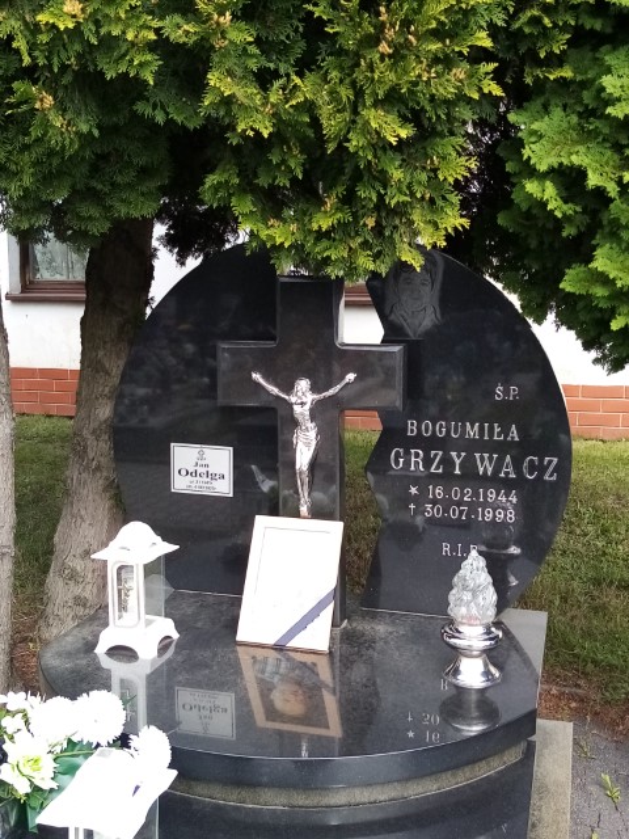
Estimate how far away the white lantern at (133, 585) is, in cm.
154.4
